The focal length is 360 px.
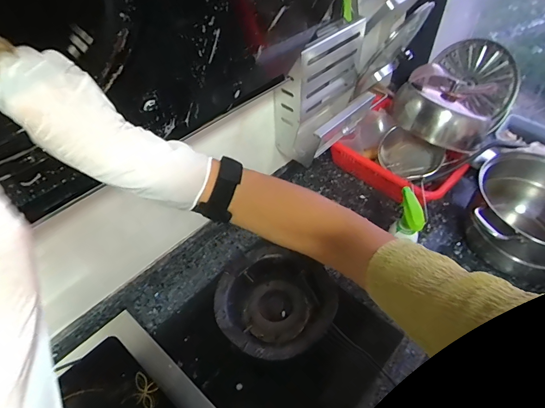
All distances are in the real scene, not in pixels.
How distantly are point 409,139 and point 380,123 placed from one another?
9.2 centimetres

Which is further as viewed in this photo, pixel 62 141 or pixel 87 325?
pixel 87 325

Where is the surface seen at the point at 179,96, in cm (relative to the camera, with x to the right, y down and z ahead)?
(-12.1, -14.2, 49.4)

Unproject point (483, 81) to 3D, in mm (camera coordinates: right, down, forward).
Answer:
(631, -368, 1038)

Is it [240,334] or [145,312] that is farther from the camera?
[145,312]

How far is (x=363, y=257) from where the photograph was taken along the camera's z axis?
381mm

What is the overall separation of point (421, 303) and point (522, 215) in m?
0.895

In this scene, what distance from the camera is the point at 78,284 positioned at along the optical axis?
0.798 metres

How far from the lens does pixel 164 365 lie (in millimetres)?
684

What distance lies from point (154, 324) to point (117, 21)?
63.9cm

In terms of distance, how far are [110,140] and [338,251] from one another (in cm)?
24.6

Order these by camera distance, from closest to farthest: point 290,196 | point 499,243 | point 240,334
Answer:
point 290,196 < point 240,334 < point 499,243

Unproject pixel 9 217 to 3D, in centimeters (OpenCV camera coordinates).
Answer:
(-17.2, 0.9, 25.8)

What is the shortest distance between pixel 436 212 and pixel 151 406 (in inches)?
32.40

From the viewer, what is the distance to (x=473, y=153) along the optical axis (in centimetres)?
94.7

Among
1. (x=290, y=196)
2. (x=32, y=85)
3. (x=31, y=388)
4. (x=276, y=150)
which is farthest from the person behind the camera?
(x=276, y=150)

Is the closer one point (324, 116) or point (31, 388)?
point (31, 388)

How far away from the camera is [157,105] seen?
47.9cm

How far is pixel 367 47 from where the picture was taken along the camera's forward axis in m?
1.032

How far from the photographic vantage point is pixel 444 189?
0.895 metres

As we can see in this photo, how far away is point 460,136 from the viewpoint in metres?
0.952

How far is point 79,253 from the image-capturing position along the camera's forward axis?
0.800 m

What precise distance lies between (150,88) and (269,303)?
51.9 cm
